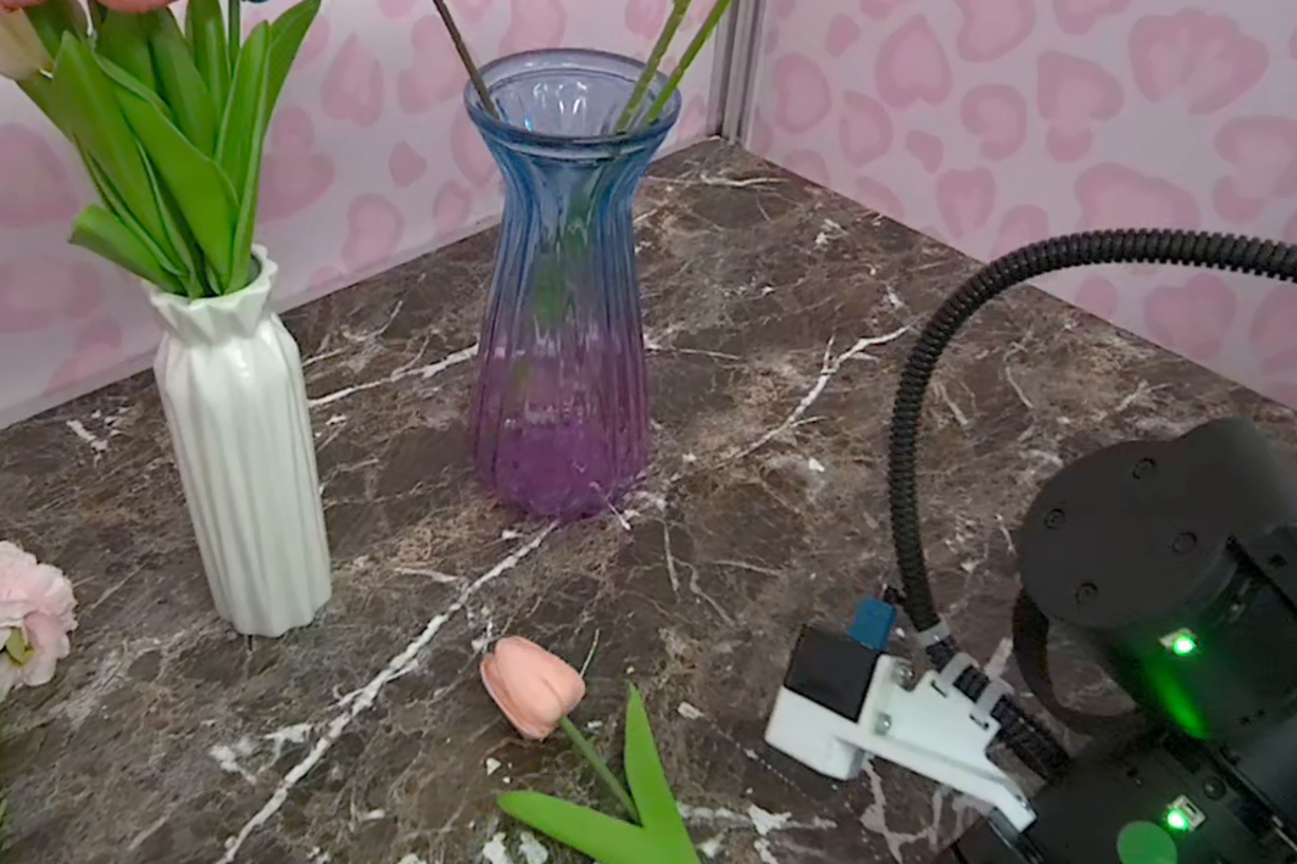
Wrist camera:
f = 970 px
Prompt: Which way could the white vase at (229, 361) slide in the image and risk hitting the blue vase at (564, 319), right or left?
Response: right

Prompt: If a robot sorting these two by position mixed up its rule and ordered them left-to-right instead of right-to-left, which comes first, the white vase at (229, 361) or the blue vase at (564, 319)?
Response: the white vase

